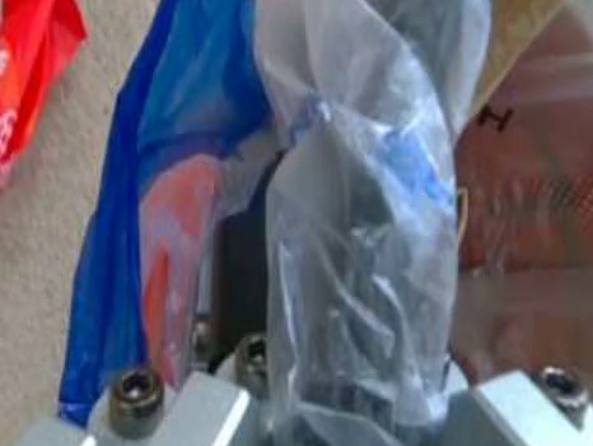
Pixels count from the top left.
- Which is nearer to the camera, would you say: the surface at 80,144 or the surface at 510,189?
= surface at 510,189
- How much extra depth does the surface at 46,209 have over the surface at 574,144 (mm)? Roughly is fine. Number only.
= 189
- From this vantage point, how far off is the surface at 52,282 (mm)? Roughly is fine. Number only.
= 404
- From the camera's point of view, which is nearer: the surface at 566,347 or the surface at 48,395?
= surface at 566,347
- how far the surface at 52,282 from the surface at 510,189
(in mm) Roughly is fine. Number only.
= 300
